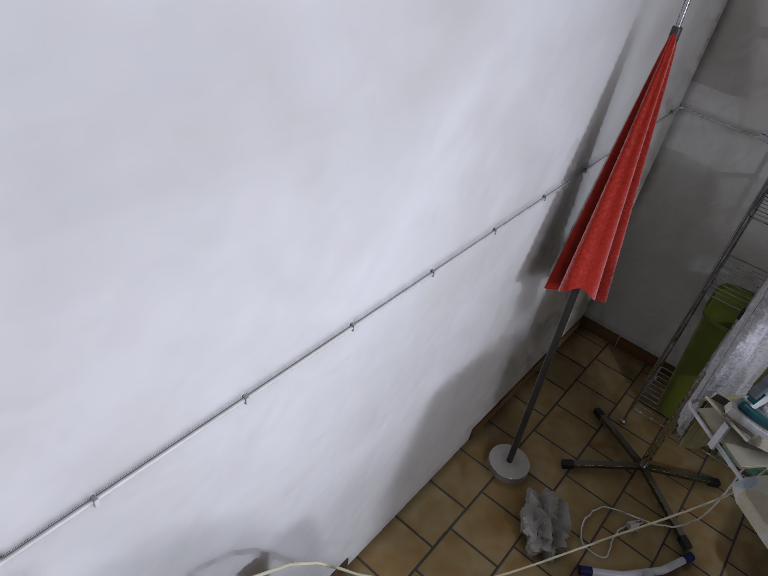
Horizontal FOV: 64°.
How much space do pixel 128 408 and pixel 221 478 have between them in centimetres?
35.0

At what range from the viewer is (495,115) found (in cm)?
125.0

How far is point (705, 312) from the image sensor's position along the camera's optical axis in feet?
7.836

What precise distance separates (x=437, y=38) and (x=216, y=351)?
58.9 cm

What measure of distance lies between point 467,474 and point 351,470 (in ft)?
3.102

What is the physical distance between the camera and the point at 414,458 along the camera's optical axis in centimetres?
208.2

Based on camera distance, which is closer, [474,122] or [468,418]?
[474,122]

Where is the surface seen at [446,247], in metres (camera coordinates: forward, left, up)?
(1.394, -0.142, 0.092)

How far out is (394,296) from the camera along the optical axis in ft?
4.265

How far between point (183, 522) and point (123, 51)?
2.735 feet

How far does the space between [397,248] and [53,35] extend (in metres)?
0.766

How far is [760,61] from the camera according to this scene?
228.6 cm

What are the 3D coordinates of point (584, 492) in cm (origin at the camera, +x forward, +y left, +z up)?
(246.8, -80.6, -82.2)

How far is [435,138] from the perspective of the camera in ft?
3.635

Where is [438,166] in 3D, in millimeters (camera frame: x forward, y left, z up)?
(1170, -104, 232)

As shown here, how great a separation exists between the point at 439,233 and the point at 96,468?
795 mm

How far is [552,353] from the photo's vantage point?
2146 mm

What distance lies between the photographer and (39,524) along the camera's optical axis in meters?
0.809

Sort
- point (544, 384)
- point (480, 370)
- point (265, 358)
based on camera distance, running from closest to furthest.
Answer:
point (265, 358), point (480, 370), point (544, 384)

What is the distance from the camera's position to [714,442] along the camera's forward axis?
5.449ft

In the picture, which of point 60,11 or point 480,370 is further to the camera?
point 480,370

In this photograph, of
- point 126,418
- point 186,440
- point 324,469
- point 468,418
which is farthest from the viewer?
point 468,418

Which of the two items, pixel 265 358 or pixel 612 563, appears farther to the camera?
pixel 612 563
